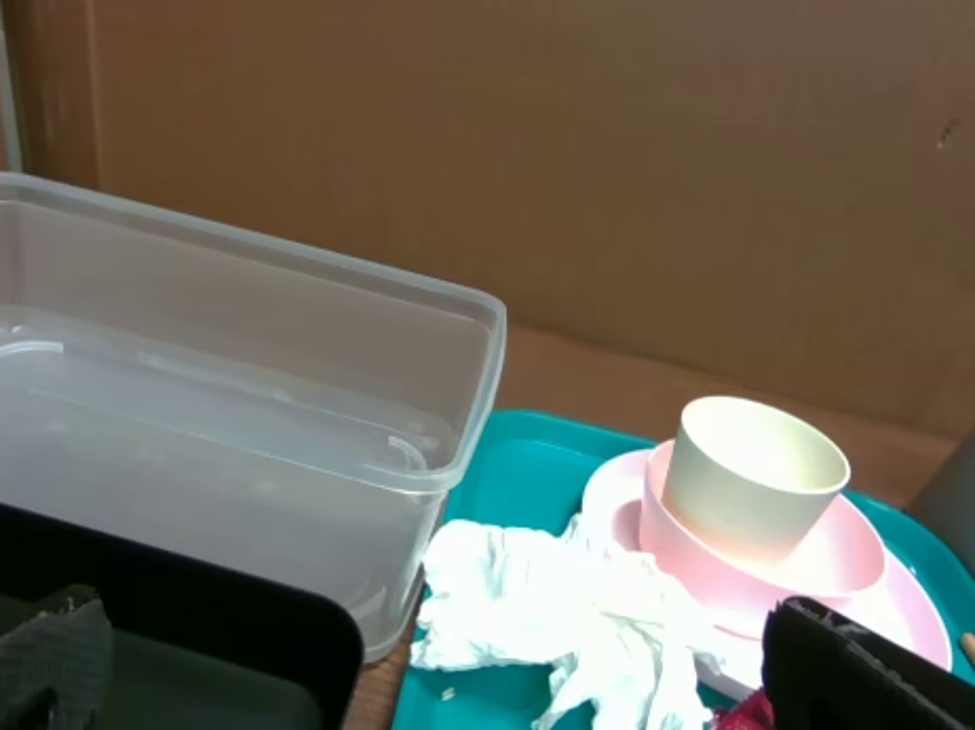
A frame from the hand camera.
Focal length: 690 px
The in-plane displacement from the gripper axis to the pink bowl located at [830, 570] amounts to 7.2 inches to the right and 5.8 inches down.
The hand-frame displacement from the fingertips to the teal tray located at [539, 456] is 2.4 inches to the right, 6.5 inches down and 12.0 inches forward.
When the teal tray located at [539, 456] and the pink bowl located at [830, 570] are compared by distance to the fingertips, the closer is the pink bowl.
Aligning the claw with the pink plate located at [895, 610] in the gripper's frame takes 9.3 inches to the right and 7.5 inches down.
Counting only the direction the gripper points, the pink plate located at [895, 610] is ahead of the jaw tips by 7.7 inches.
